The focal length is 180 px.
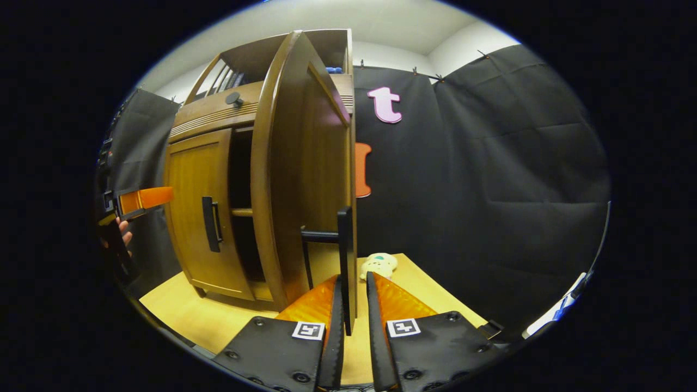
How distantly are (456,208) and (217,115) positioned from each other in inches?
42.36

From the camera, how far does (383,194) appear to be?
878 mm

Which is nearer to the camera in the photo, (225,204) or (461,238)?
(225,204)

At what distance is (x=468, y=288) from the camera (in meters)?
0.659

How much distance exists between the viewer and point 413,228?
0.893 m

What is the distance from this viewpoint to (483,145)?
24.76 inches

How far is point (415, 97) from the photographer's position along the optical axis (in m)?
0.819

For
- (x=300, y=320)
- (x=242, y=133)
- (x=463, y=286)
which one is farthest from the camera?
(x=463, y=286)

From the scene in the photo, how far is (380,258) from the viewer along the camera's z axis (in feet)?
2.382

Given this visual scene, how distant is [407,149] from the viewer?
0.849 m

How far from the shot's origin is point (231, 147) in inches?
12.61

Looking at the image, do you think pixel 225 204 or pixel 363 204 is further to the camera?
pixel 363 204

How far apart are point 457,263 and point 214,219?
106.2cm

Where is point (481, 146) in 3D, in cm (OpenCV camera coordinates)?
(65.1, -30.1, 64.5)

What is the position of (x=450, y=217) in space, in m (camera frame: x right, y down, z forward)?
(0.550, 0.106, 0.840)

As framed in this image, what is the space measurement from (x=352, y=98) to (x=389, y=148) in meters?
0.570

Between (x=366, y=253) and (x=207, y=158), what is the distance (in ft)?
2.863

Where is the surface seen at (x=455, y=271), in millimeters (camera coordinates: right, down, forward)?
(586, 445, 762)

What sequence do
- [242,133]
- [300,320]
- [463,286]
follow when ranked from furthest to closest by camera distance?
[463,286] → [242,133] → [300,320]

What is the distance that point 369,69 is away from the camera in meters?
0.799

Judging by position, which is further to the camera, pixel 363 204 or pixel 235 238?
pixel 363 204

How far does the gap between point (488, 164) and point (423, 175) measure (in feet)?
1.174

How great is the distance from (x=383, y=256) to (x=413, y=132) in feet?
2.421
